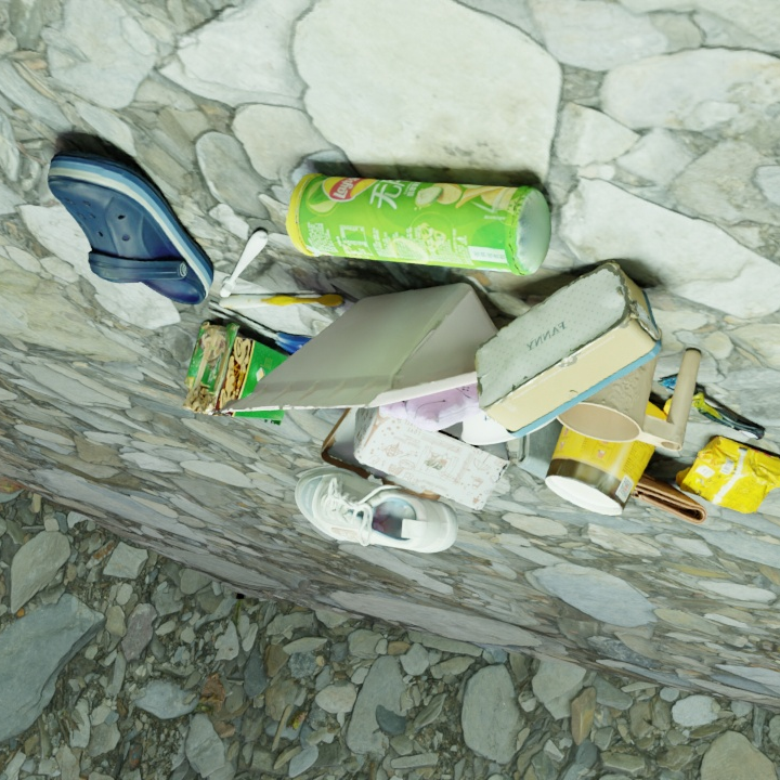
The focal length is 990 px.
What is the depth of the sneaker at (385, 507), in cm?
121.1
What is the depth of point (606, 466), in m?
1.046
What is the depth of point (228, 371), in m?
1.204
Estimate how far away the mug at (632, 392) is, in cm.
95.0
